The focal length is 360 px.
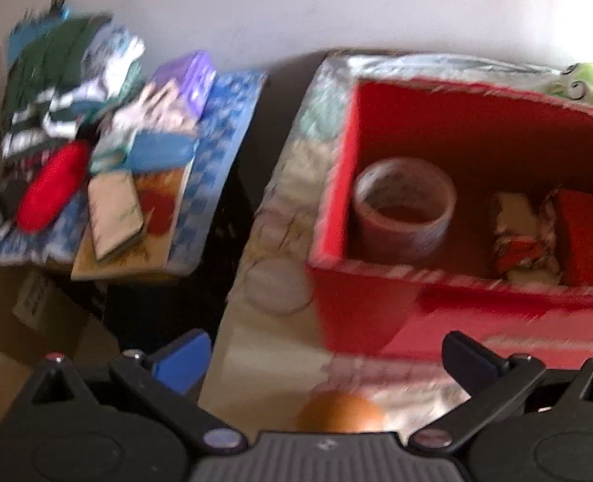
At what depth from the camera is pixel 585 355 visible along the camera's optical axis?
0.191m

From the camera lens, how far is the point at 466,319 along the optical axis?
0.178 meters

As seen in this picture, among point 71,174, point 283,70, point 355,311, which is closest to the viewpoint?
point 355,311

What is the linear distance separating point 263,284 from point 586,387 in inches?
11.02

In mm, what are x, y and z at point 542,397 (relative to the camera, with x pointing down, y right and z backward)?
(43, 65, -73)

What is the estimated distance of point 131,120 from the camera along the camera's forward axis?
434 millimetres

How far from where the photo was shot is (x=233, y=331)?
0.301 m

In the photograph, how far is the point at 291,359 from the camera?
0.277 meters

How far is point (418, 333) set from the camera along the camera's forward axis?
0.207 metres

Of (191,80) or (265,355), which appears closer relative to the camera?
(265,355)

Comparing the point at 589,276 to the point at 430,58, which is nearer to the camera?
the point at 589,276

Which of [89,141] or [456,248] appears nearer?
[456,248]

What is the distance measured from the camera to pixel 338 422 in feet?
0.633

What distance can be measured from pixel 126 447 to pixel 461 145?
32.7 centimetres

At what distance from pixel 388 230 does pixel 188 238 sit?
0.229 metres

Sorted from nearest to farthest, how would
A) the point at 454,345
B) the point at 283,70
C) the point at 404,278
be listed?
the point at 454,345 → the point at 404,278 → the point at 283,70

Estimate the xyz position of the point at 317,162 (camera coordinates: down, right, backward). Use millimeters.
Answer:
(-90, 23, -407)

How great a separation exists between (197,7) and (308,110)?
0.358 metres

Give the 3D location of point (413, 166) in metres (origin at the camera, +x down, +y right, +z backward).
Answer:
(-0.066, 0.103, -0.302)

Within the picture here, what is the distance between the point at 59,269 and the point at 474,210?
0.505 meters

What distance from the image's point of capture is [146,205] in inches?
16.34

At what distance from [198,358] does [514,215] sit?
0.285 meters

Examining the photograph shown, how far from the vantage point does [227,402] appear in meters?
0.263
